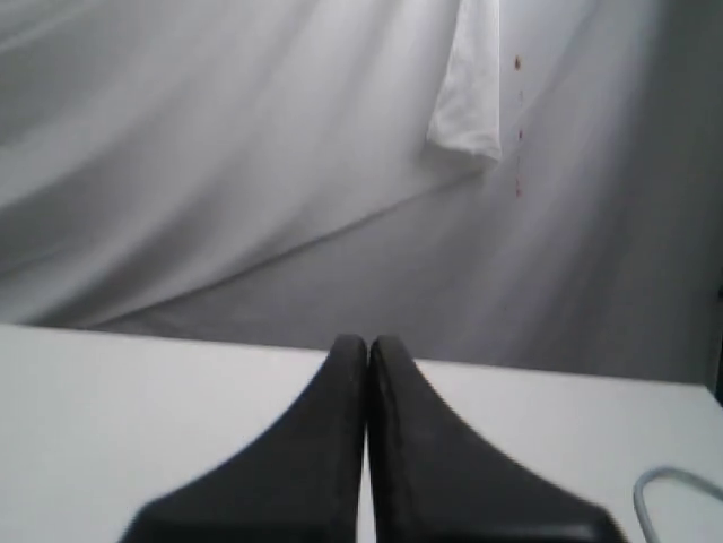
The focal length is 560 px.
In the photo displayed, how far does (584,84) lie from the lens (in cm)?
113.7

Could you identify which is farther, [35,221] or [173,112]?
[35,221]

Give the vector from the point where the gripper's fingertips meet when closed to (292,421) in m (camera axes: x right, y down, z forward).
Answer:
(-0.011, -0.009, -0.039)

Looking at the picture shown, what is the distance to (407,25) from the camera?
1138mm

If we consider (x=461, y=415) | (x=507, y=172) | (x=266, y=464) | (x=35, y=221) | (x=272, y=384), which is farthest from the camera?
(x=35, y=221)

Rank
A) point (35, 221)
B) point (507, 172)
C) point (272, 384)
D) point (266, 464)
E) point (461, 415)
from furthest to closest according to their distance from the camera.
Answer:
1. point (35, 221)
2. point (507, 172)
3. point (272, 384)
4. point (461, 415)
5. point (266, 464)

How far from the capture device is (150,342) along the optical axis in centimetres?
78.5

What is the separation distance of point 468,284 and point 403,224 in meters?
0.20

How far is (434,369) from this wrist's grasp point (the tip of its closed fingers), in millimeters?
613

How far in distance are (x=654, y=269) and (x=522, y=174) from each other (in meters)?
0.34

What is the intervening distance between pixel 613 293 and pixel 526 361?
9.42 inches

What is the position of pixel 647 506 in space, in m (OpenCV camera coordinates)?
(0.241, 0.217, 0.472)

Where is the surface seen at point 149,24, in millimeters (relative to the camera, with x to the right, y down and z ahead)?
(-436, -462, 1162)

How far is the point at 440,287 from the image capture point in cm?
126.5

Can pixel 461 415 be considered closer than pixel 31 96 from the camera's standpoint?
Yes

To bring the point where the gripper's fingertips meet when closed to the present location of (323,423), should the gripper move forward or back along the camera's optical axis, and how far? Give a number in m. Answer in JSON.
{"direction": "back", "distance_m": 0.040}

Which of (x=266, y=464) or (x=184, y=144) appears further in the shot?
(x=184, y=144)

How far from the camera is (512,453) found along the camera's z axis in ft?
1.78

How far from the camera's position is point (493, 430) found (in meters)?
0.58

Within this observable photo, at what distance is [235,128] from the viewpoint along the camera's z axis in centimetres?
121.3

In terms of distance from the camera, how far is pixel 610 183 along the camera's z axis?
1.17 m

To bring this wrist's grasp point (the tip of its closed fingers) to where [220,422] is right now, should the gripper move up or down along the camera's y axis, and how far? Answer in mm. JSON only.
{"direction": "down", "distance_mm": 149}

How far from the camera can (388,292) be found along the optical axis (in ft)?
4.20

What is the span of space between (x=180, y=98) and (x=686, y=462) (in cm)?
109.9

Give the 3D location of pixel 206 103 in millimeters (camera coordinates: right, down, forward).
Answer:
(-332, -310, 1202)

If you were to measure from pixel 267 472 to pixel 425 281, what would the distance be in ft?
3.97

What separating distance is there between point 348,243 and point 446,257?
0.733 ft
